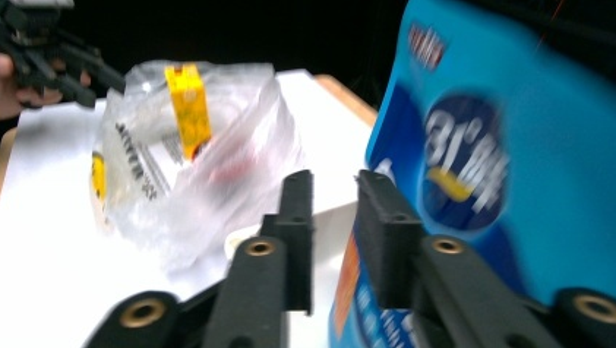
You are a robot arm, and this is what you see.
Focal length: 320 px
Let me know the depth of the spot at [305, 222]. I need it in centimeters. 7.5 cm.
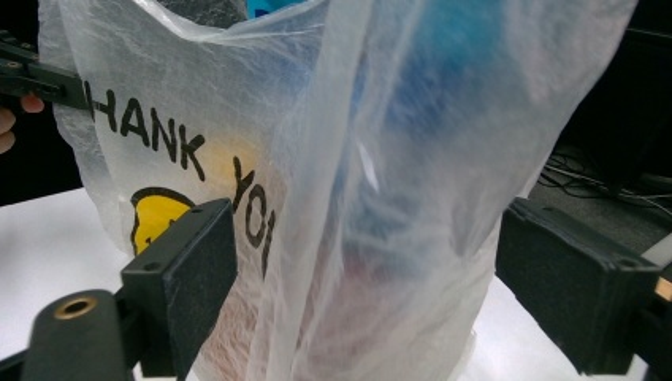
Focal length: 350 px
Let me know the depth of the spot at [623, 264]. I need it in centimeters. 6.2 cm.
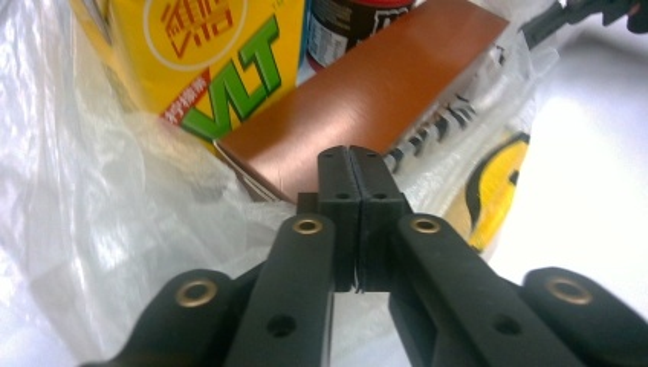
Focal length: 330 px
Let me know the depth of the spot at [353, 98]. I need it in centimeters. 14.6 cm.
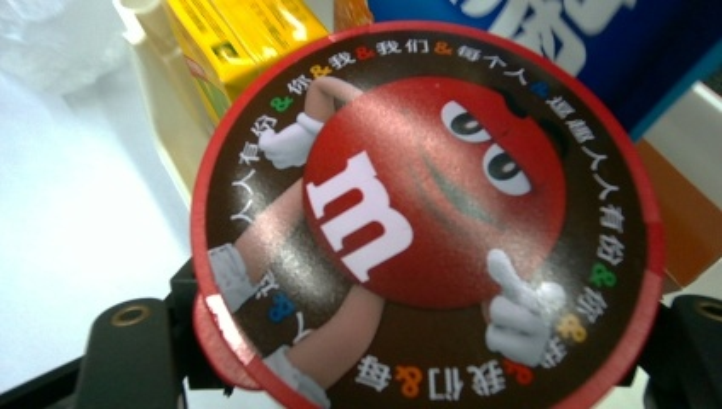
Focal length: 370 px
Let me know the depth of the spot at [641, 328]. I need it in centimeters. 6.1 cm.
